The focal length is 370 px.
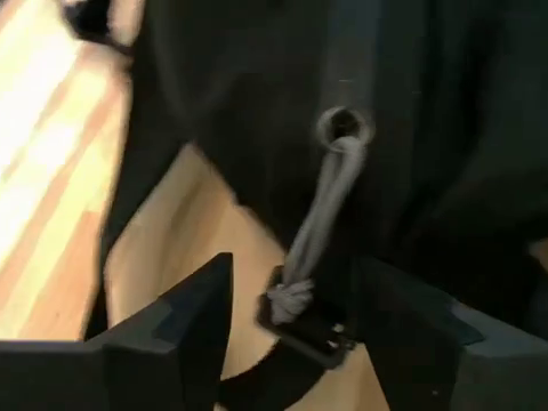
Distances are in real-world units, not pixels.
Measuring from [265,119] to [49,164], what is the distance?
0.633 ft

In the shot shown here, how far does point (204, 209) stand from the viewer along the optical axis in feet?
0.671

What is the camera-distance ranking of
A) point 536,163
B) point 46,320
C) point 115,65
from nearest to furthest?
1. point 536,163
2. point 46,320
3. point 115,65

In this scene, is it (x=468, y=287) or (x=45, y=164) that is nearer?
(x=468, y=287)

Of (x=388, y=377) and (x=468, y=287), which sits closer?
(x=388, y=377)

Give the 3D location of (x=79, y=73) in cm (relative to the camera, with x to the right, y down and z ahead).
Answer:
(-15.4, -10.4, 28.3)

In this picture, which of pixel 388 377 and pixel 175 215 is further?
pixel 175 215

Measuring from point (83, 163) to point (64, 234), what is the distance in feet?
0.168

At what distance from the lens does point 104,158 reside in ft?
0.777

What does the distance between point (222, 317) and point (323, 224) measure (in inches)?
1.56

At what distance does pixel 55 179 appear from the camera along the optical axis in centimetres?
23.6

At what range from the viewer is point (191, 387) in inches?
2.39

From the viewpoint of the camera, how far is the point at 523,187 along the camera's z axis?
10.8 centimetres

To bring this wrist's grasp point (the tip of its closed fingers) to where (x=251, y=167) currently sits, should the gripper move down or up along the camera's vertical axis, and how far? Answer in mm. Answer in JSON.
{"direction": "up", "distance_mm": 34}

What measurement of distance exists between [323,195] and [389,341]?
0.046 meters

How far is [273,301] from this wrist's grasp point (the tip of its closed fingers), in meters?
0.015

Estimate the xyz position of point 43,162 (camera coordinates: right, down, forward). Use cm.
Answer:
(-16.0, -3.0, 24.5)

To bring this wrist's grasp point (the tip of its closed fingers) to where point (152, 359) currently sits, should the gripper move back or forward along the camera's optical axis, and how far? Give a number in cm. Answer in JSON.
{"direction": "back", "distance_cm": 6.4}

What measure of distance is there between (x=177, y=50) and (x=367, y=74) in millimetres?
65

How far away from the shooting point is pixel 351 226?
0.117 metres

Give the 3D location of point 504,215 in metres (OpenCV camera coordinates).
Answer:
(0.067, 0.003, 0.111)

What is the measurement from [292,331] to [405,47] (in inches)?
3.61

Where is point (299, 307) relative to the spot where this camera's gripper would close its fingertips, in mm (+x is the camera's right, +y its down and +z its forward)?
(5, 12, 7)

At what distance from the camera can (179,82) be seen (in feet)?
0.421

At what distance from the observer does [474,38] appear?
0.360ft

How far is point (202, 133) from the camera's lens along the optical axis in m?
0.130

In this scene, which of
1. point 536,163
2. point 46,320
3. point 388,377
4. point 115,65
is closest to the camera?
point 388,377
